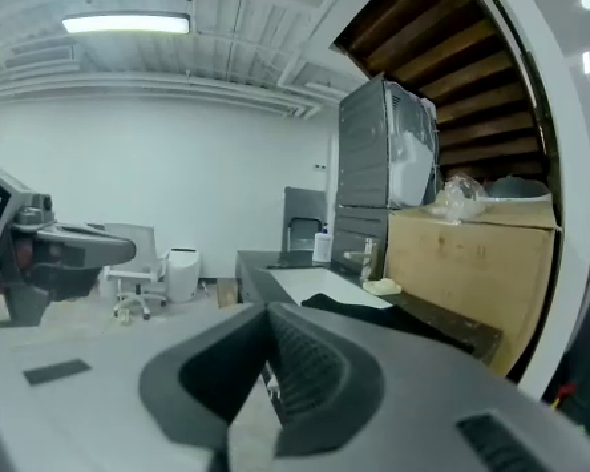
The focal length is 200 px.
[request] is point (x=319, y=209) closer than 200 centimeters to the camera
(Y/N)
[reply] N.
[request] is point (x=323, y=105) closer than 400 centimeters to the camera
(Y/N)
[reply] Y.
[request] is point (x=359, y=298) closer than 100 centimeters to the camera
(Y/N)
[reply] Y.
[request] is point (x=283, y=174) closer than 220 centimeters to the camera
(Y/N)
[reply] N.
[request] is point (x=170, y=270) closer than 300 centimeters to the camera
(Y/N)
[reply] Y.
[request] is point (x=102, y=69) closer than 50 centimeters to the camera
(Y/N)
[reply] N.
